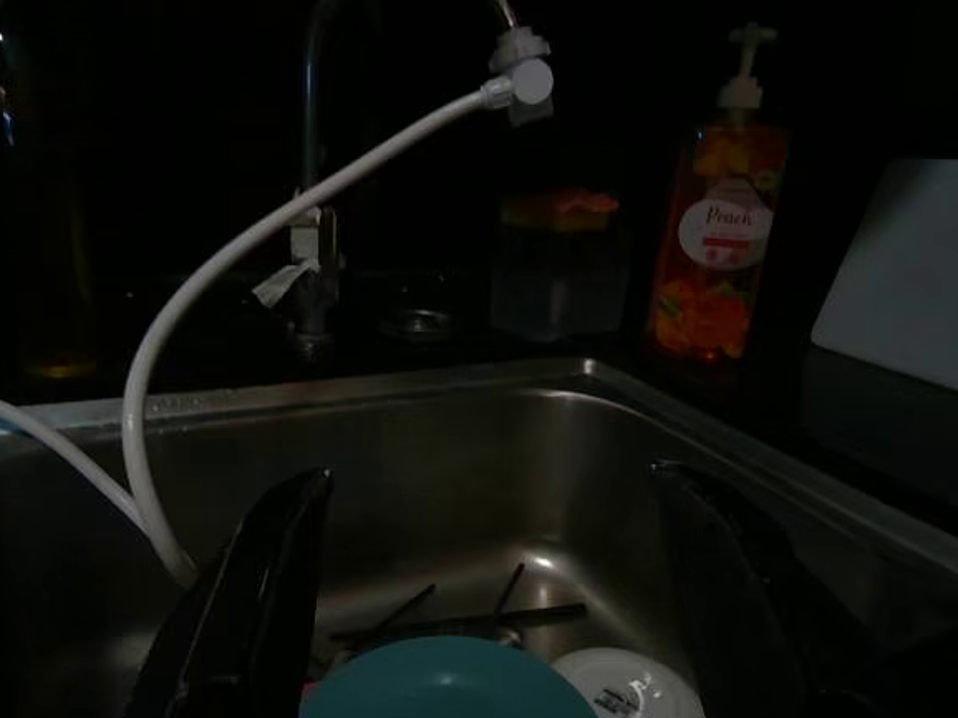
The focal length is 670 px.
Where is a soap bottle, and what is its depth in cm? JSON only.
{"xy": [726, 189], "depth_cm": 56.0}
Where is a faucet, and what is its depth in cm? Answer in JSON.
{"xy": [314, 232], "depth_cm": 52.6}
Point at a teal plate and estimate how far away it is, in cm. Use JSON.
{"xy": [428, 717], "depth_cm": 46.0}
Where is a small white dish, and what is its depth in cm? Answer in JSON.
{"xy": [648, 712], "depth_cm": 45.8}
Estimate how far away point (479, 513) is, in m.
0.634
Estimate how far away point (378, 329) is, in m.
0.622
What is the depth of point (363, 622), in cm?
59.0
